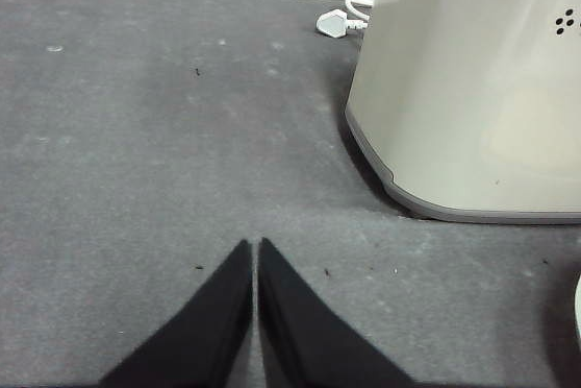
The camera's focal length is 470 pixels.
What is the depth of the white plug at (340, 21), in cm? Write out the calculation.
Real span ~ 3.4 cm
Opposite edges: (336, 9), (345, 34)
Apparent span = sqrt((345 - 336)**2 + (34 - 9)**2) = 27 px
Depth = focal length * real span / apparent span = 470 * 3.4 / 27 = 59.2 cm
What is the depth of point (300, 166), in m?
0.362
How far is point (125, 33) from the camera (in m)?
0.533
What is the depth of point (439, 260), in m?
0.296
